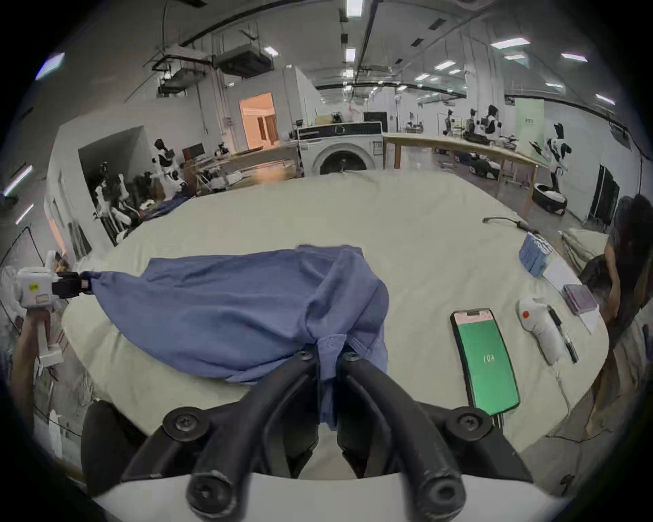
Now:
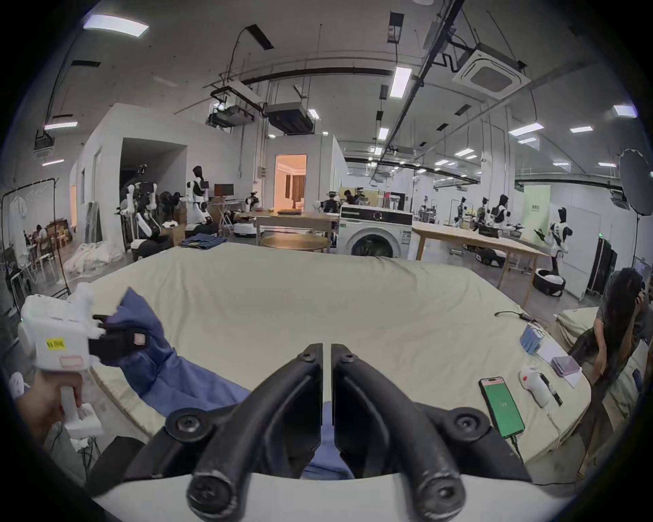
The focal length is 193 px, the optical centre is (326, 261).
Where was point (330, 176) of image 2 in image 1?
[301, 108]
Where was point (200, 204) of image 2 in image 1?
[171, 174]
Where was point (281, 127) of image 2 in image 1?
[236, 73]
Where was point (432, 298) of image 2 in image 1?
[398, 204]
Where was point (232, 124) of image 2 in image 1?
[184, 86]
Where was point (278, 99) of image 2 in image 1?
[225, 47]
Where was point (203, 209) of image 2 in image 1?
[175, 177]
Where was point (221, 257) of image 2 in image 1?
[179, 216]
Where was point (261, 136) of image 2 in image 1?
[218, 88]
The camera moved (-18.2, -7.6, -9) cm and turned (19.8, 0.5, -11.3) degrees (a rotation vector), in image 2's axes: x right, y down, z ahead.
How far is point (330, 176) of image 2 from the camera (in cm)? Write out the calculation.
Match in image 1: (301, 108)
Lens distortion: too large to triangulate
Estimated depth ≈ 599.9 cm
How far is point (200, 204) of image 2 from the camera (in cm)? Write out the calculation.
Match in image 1: (171, 174)
Lens distortion: too large to triangulate
Estimated depth ≈ 327.9 cm
